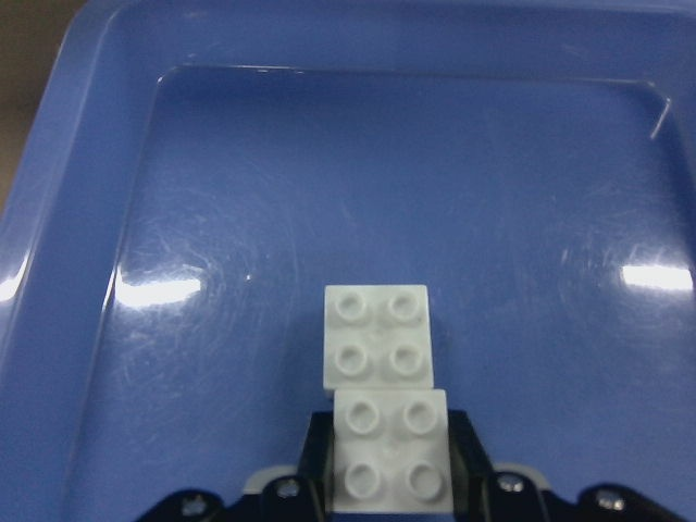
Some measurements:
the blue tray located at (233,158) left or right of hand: left
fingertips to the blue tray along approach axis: 4.9 centimetres
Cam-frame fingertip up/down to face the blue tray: up
